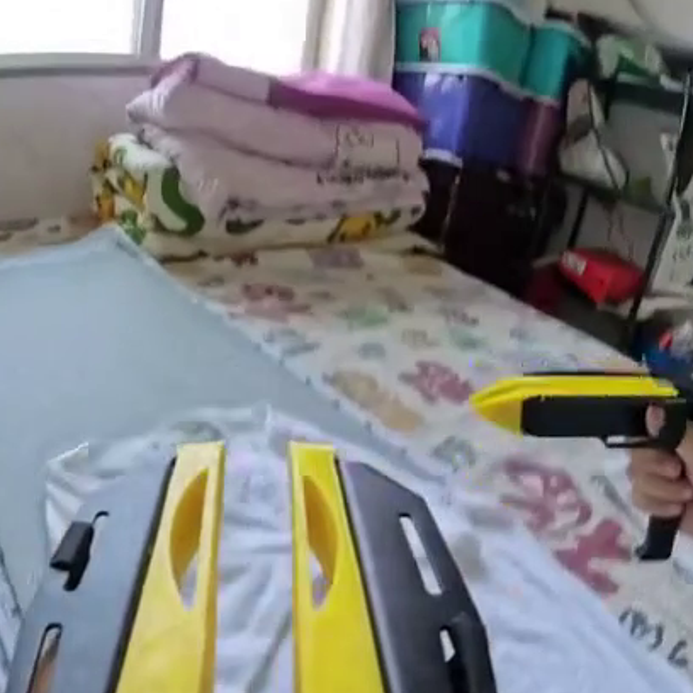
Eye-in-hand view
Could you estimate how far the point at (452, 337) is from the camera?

Roughly 1.115 meters from the viewpoint.

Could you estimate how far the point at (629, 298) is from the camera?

Roughly 2.022 meters from the viewpoint.

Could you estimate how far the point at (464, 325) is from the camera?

Roughly 1.199 meters from the viewpoint.

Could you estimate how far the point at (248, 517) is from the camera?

Roughly 0.481 meters from the viewpoint.

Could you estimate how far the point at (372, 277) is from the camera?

Roughly 1.413 meters from the viewpoint.

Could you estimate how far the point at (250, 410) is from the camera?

Roughly 0.667 meters from the viewpoint.

